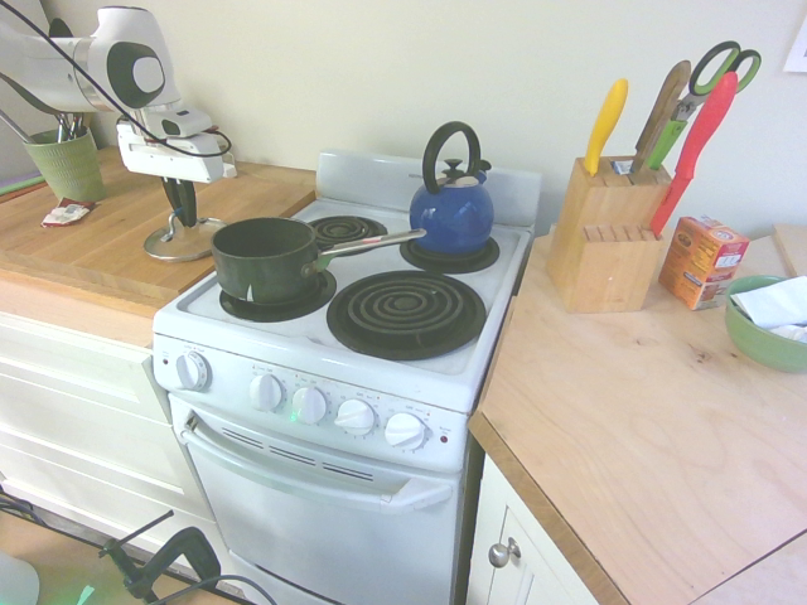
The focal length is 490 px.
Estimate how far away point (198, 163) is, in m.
0.80
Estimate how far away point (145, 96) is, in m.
0.69
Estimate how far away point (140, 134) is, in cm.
78.1
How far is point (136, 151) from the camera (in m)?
0.84
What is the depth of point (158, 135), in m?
0.78
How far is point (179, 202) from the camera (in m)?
0.88
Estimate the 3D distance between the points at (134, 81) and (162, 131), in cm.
10.9
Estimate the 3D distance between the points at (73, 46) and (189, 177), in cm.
23.0
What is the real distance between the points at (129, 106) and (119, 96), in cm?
2.1
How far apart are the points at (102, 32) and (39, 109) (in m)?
0.14
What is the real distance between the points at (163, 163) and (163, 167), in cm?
0.7
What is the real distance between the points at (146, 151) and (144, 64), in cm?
18.5
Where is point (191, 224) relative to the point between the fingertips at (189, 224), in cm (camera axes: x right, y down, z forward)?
0.7, 0.2, -1.1
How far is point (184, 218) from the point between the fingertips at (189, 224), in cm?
2.1
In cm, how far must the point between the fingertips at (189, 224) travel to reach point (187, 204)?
4.9
